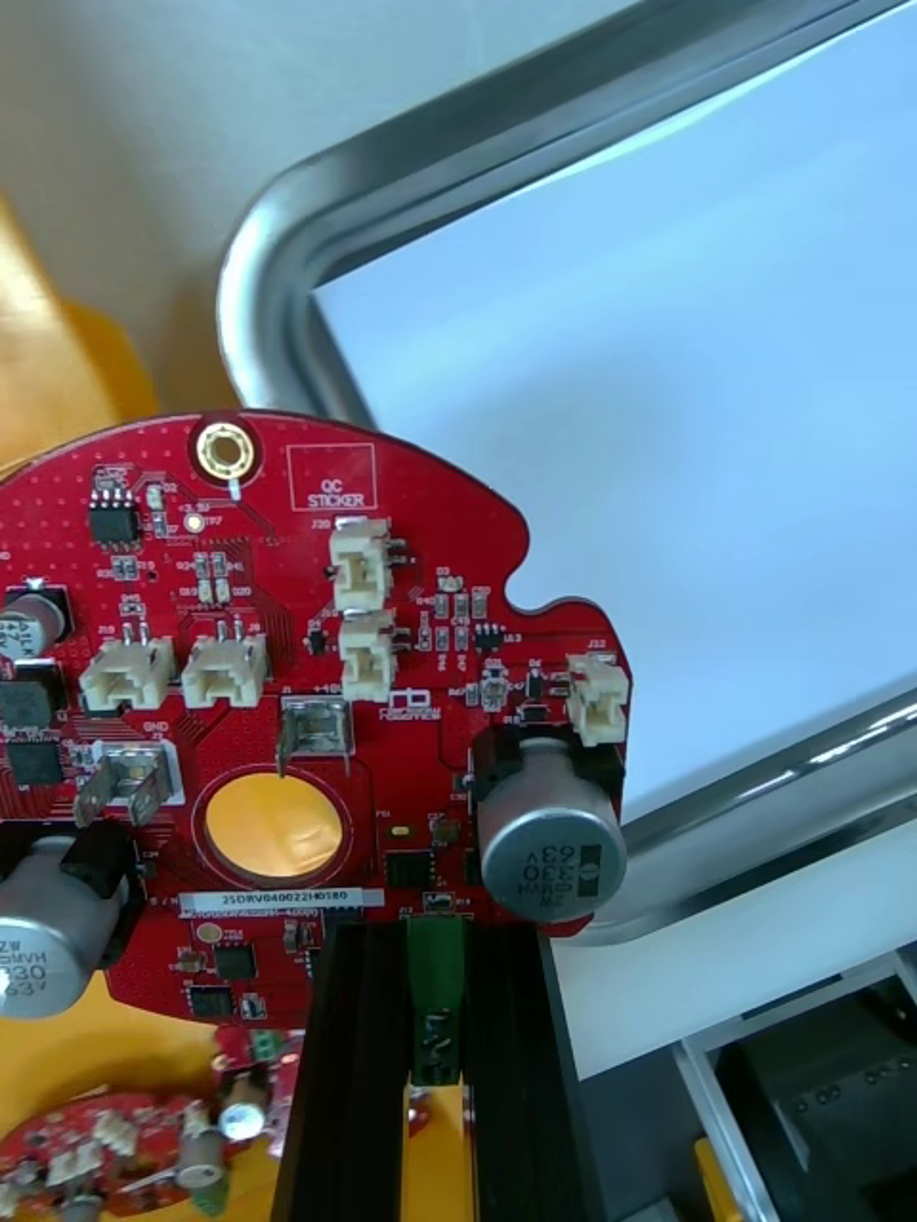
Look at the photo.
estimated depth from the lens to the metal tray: 17 cm.
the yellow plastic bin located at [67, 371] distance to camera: 20 cm.
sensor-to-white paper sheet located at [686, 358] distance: 22 cm.
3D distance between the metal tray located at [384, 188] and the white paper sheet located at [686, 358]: 10 cm.
